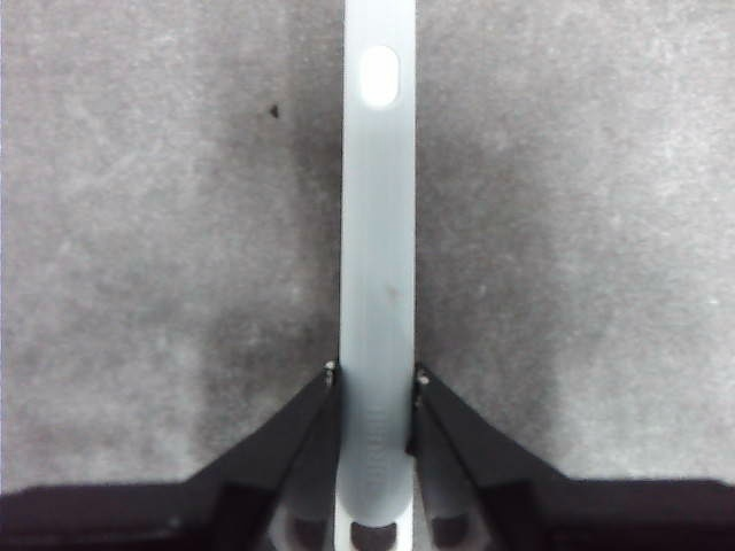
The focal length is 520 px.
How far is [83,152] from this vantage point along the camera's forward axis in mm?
142

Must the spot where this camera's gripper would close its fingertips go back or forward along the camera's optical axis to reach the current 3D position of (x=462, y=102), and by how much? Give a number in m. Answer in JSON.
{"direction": "forward", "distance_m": 0.020}

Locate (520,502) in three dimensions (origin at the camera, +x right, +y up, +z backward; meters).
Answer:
(0.017, -0.027, -0.063)

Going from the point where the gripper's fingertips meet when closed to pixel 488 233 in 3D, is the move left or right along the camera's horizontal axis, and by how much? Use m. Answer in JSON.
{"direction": "right", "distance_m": 0.032}

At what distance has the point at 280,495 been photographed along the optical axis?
80mm

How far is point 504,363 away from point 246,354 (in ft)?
0.225

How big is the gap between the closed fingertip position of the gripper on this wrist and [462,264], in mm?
40

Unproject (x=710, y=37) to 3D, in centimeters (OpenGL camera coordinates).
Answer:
(10.5, 7.5, -16.4)

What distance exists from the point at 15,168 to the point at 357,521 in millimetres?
127

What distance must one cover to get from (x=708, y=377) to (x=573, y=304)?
1.64 inches

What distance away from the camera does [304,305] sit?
13.9 centimetres

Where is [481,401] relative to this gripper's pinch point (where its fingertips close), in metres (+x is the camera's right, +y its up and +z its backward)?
(0.028, -0.006, -0.005)

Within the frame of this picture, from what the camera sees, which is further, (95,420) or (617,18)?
(617,18)

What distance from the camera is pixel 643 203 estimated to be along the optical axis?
5.97 inches

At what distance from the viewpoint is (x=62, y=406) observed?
130mm

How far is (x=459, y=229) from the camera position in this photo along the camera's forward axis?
0.146 metres

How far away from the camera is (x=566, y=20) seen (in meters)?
0.161

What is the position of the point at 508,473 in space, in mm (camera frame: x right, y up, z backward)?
(20, -30, -80)

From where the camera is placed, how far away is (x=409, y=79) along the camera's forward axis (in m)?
0.124

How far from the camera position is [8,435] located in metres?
0.128

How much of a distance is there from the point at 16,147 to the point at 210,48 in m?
0.059

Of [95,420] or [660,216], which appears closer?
[95,420]

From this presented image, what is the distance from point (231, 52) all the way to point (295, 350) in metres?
0.088
